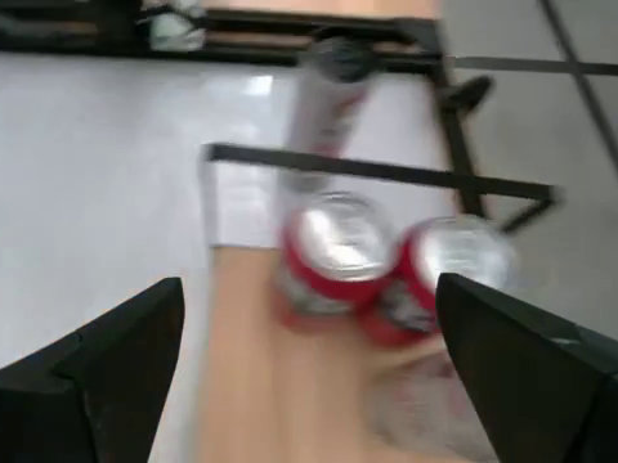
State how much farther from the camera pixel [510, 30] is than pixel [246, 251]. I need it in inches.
57.6
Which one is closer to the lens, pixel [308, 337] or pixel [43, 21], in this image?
pixel [308, 337]
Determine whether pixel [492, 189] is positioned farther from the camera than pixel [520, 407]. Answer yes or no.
yes
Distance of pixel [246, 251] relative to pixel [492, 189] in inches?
7.2
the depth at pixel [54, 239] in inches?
14.2
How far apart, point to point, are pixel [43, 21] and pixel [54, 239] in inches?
10.2
